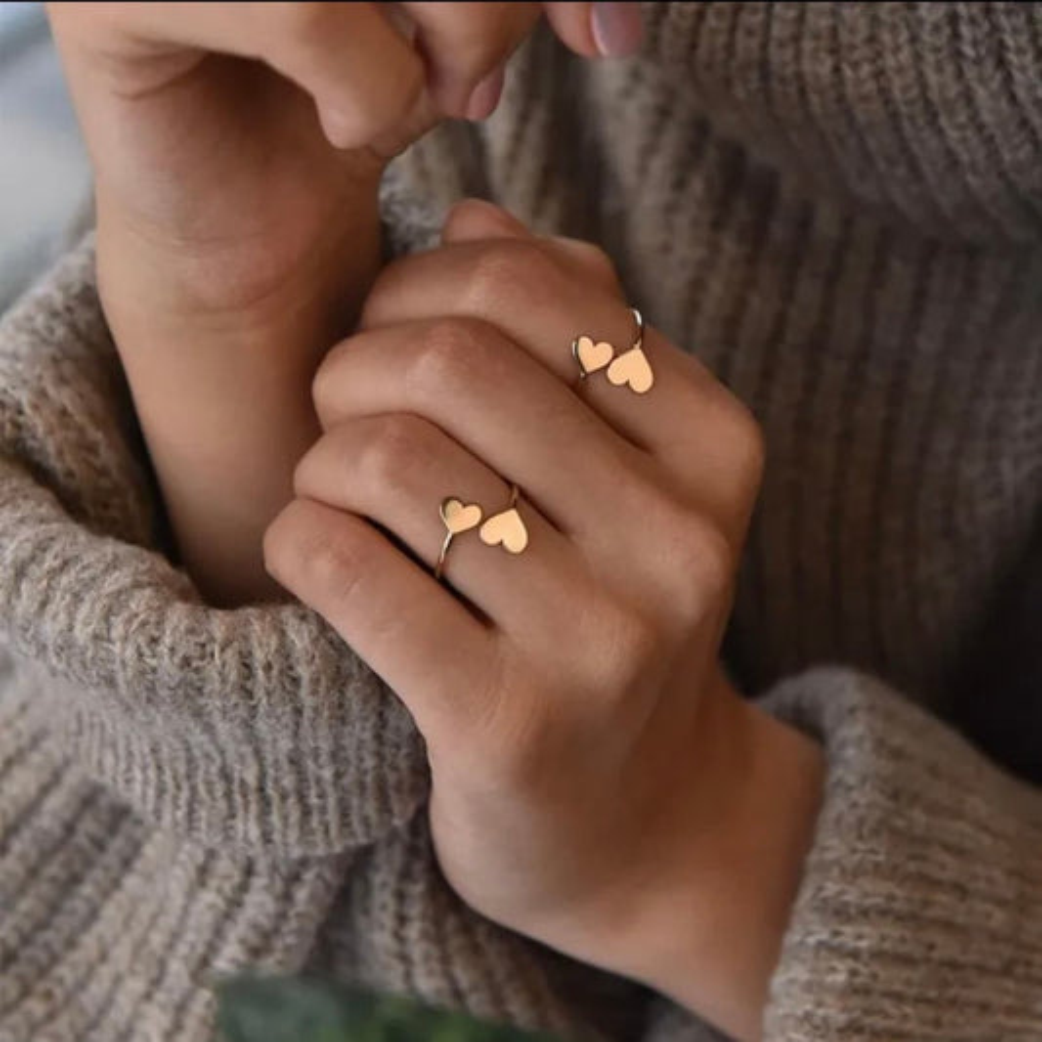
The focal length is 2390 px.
For the point at (962, 38) and the point at (120, 96), which is farther from the camera? That's the point at (962, 38).
distance from camera to the gold ring at pixel (487, 528)? Estimated at 16.0 inches.
How far does the point at (460, 532) sit from the gold ring at pixel (487, 528)? Best guess: 0.2 inches.
